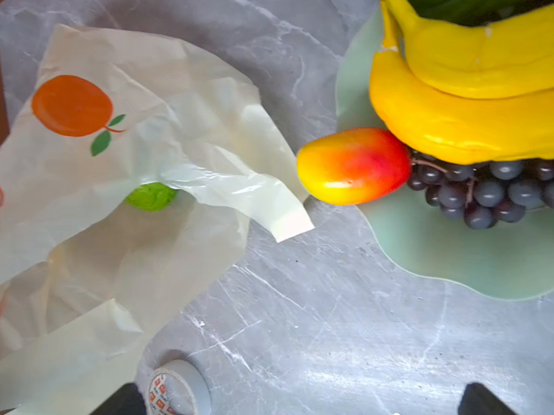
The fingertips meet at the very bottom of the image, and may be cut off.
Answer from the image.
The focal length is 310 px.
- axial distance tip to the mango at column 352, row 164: 14.3 cm
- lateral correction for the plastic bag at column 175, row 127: left: 11.9 cm
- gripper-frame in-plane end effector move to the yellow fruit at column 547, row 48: right: 10.6 cm and up: 9.1 cm
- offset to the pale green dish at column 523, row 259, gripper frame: right: 14.8 cm, down: 3.0 cm and forward: 12.3 cm
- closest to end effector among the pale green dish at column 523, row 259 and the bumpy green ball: the pale green dish
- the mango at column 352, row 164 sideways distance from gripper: right: 2.8 cm
